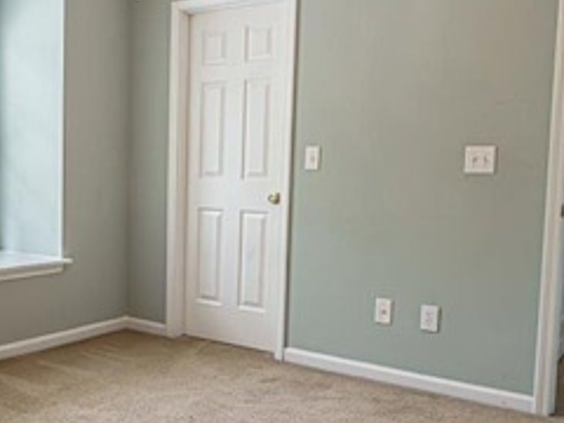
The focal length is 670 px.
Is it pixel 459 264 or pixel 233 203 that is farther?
pixel 233 203

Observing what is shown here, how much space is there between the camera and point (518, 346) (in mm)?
3456

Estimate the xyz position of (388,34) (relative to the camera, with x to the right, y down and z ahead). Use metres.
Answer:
(0.52, -0.92, 3.68)

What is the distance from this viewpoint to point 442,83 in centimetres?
357

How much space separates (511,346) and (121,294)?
238 cm

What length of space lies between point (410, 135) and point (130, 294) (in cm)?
213

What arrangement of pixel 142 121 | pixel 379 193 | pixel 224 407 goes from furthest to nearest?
pixel 142 121
pixel 379 193
pixel 224 407

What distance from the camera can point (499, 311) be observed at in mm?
3490

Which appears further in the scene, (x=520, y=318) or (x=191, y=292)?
(x=191, y=292)

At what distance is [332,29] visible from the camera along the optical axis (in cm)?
381

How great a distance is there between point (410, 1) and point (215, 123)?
134 cm

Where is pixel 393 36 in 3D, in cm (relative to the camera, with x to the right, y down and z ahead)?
(54, -90, 367)

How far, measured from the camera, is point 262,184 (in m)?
4.13

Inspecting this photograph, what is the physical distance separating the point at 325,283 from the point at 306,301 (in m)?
0.16

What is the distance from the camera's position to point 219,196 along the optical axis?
4.28 metres

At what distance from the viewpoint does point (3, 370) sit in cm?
339

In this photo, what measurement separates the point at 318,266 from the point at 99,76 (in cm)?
182

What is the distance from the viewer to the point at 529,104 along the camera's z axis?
340cm

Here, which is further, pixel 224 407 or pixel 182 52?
pixel 182 52

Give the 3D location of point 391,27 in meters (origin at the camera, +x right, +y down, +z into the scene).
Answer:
(0.53, -0.95, 3.67)

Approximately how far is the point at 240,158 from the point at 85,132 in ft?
3.27

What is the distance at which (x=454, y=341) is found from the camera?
11.8 feet

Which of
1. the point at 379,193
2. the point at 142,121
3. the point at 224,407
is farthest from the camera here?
the point at 142,121
